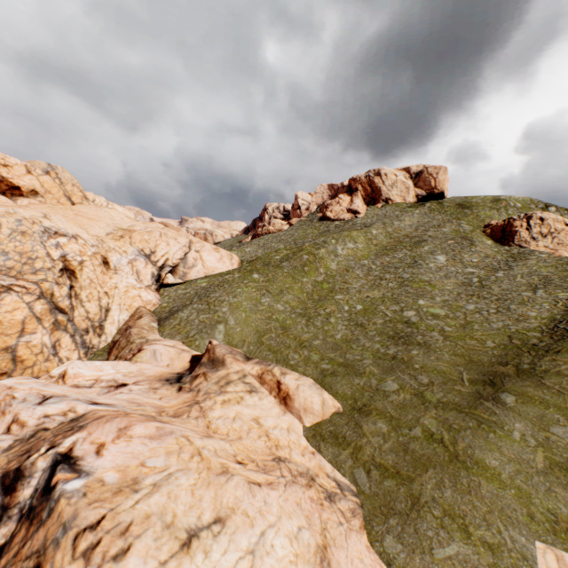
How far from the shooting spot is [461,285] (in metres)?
35.8

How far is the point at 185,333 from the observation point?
91.6 feet

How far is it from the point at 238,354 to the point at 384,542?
1438 centimetres

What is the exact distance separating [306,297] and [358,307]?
6721 mm

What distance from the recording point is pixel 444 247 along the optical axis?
47531 millimetres

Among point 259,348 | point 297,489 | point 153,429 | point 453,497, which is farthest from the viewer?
point 259,348

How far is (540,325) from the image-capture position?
957 inches

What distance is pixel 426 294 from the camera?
34531 mm

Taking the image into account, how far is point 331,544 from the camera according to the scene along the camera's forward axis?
9375mm

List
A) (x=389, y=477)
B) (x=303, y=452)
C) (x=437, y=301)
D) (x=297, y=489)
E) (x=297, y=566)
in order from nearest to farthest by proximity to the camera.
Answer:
(x=297, y=566), (x=297, y=489), (x=389, y=477), (x=303, y=452), (x=437, y=301)

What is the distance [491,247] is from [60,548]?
5776 centimetres

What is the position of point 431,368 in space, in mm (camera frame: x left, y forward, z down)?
(-11000, 21141, 6309)

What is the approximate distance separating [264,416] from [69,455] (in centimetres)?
1015

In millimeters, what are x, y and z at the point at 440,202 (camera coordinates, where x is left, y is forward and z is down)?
(-39161, 71000, -20302)

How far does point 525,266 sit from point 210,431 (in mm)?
44247

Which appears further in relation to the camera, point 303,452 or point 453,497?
point 303,452

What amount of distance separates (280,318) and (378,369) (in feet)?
42.8

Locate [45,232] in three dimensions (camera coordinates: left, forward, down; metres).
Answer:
(20.74, 24.72, -4.44)

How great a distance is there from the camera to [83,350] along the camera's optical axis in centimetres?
2628

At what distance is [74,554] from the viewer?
625cm

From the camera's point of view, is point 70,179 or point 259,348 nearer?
point 259,348

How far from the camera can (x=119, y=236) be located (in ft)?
124

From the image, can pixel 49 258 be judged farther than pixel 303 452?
Yes
